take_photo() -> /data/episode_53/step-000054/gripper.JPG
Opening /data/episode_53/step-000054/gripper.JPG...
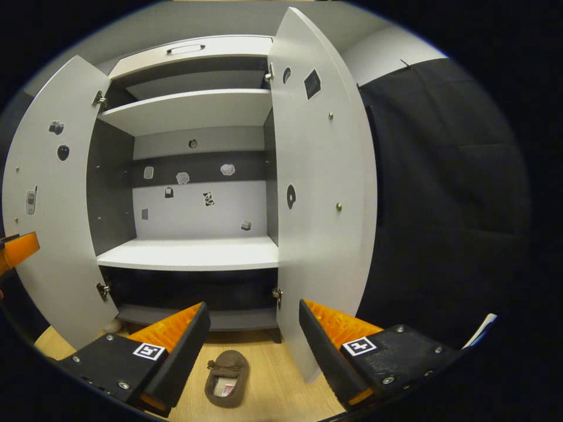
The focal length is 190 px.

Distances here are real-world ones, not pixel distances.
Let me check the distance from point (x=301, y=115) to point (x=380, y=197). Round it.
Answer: 83 centimeters
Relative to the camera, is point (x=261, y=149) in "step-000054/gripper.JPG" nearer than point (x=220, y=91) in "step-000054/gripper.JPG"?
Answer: No
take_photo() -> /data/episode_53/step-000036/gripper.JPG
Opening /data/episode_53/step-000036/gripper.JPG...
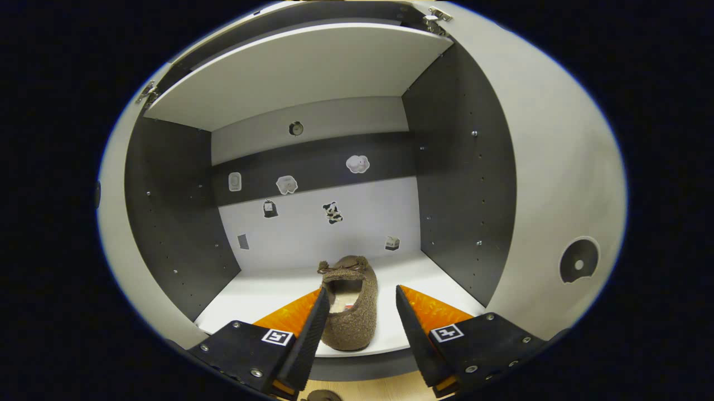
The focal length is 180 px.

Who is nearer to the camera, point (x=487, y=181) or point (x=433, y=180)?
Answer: Point (x=487, y=181)
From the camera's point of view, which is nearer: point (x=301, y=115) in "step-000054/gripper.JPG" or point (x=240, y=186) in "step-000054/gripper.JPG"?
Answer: Point (x=301, y=115) in "step-000054/gripper.JPG"
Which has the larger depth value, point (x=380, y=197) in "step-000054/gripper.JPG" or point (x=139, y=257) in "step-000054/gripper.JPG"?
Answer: Point (x=380, y=197) in "step-000054/gripper.JPG"
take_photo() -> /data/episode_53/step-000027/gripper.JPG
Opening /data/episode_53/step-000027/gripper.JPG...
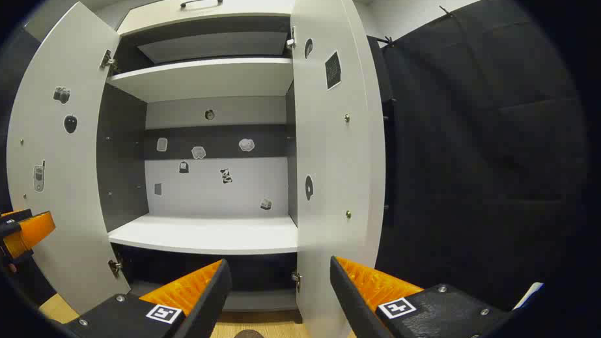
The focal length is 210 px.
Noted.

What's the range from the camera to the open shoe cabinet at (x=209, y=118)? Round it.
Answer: 65 centimeters
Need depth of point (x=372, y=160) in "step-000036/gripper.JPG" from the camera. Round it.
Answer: 39 centimeters
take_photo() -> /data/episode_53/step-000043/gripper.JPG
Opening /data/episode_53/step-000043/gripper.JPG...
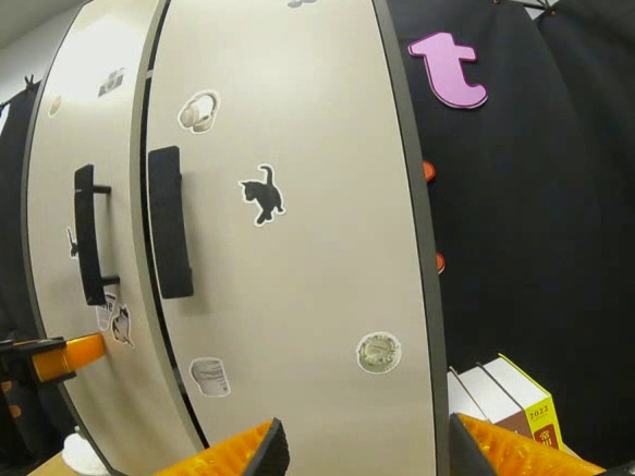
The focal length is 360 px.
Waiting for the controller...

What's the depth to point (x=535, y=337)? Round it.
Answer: 70 centimeters
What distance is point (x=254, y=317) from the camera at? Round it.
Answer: 30 centimeters
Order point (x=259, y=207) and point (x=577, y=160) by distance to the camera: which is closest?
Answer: Point (x=259, y=207)
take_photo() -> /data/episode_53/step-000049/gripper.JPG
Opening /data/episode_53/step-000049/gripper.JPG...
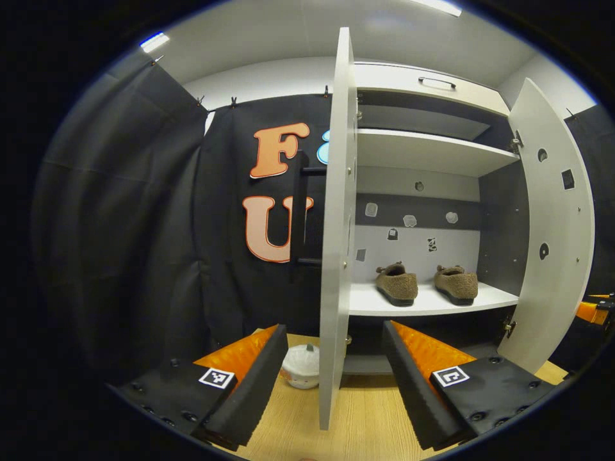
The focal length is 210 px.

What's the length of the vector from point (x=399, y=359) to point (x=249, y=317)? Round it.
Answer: 105 centimeters
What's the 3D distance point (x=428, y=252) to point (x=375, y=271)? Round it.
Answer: 21 centimeters
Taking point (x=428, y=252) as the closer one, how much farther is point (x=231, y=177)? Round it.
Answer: 32 centimeters
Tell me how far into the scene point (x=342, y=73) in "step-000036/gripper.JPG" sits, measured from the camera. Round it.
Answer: 24 centimeters
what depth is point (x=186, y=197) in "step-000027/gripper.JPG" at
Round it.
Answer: 64 centimeters
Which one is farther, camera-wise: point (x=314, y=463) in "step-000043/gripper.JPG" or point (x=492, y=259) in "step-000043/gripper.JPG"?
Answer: Point (x=492, y=259) in "step-000043/gripper.JPG"
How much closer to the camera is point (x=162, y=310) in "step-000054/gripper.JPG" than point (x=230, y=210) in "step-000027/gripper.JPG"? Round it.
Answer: 29 centimeters
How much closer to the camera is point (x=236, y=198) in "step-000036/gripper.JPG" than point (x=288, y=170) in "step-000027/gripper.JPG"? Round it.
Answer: 33 centimeters
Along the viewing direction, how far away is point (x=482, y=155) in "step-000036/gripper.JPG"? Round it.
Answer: 17 centimeters
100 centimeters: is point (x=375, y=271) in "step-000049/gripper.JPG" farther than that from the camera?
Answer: No
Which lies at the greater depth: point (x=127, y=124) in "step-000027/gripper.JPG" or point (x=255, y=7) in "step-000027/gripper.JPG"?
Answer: Point (x=127, y=124) in "step-000027/gripper.JPG"
